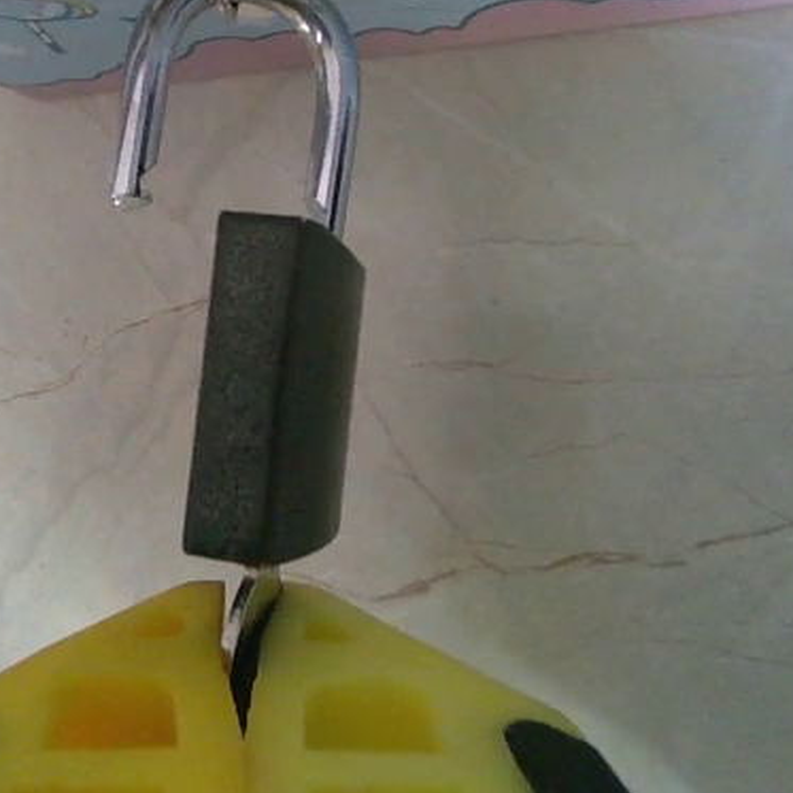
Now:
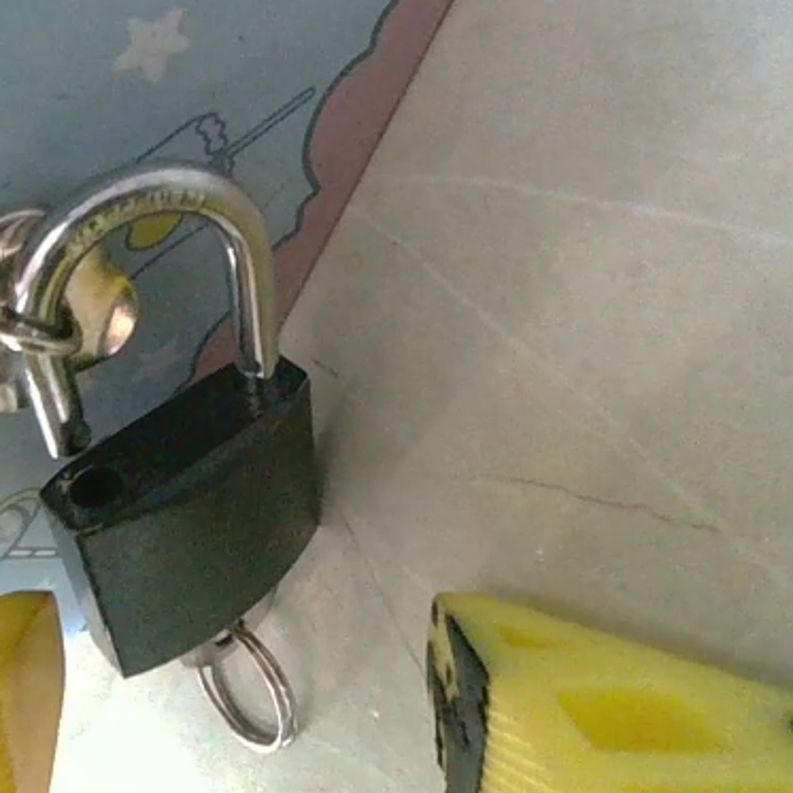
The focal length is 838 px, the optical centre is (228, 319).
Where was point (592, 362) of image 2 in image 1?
[543, 139]
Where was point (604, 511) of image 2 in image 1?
[549, 250]
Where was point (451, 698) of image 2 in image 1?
on the gripper
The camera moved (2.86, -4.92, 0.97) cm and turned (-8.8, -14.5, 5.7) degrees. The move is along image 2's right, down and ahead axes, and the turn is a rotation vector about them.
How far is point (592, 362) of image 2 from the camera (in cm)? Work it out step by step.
Match in image 1: (543, 139)
Lens distortion: small
Without the rotation = (543, 139) rotated by (8.8, 14.5, -5.7) degrees = (812, -89)
Parallax in y = -89 - 362 = -451 px
Pixels from centre = -89 - 319 = -408 px
Depth = (focal length * move down - pixels from centre * move ahead) / parallax = (838 * (-4.92) - (-408) * 0.97) / (-451) = (-4122.96 - (-395.76)) / (-451) = -3727.2 / (-451) = 8.3 cm
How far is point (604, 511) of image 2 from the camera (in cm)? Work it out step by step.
Match in image 1: (549, 250)
Lens distortion: small
Without the rotation = (549, 250) rotated by (8.8, 14.5, -5.7) degrees = (822, 47)
Parallax in y = 47 - 511 = -464 px
Pixels from centre = 47 - 319 = -272 px
Depth = (focal length * move down - pixels from centre * move ahead) / parallax = (838 * (-4.92) - (-272) * 0.97) / (-464) = (-4122.96 - (-263.84)) / (-464) = -3859.12 / (-464) = 8.3 cm
